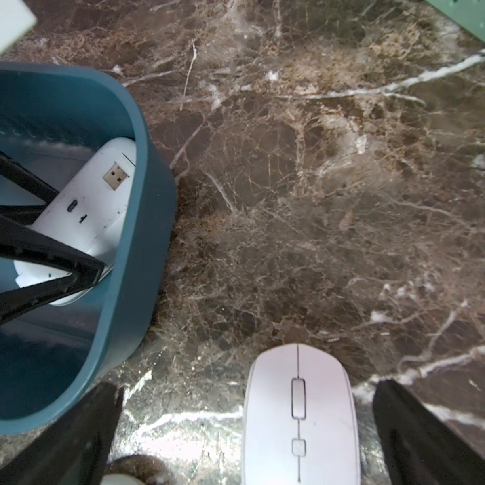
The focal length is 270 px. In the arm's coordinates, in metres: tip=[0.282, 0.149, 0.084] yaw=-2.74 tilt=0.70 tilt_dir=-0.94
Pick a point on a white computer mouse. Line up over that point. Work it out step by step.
White computer mouse: at (300, 435)
Where the gripper would land: (262, 365)
Gap right in the picture ~ 0.020 m
Gap up in the picture ~ -0.028 m
Picture right, in the arm's axes = (cos(yaw), sin(yaw)) = (cos(-2.74), sin(-2.74)) = (-0.920, -0.391)
Picture up, in the arm's axes = (-sin(yaw), cos(yaw)) = (0.391, -0.920)
Move = gap right * picture right + gap up * picture up = 0.020 * (-0.920, -0.391) + (-0.028) * (0.391, -0.920) = (-0.029, 0.018) m
Goal = tip + move = (0.282, 0.149) + (-0.029, 0.018) = (0.253, 0.167) m
Distance to move = sqrt((-0.029)**2 + 0.018**2) = 0.034 m
Lined up to begin with (within 0.02 m)? 0.034 >= 0.02, so no
